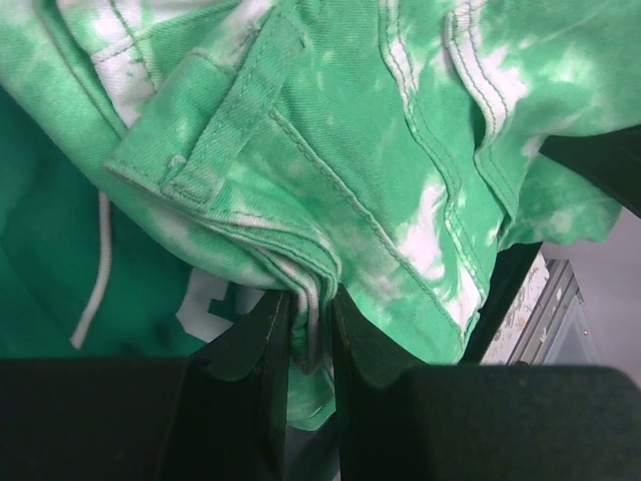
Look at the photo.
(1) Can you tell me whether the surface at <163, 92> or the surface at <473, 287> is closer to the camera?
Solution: the surface at <163, 92>
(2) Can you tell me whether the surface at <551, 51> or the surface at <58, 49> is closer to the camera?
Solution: the surface at <58, 49>
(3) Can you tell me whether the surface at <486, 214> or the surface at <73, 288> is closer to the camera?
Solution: the surface at <73, 288>
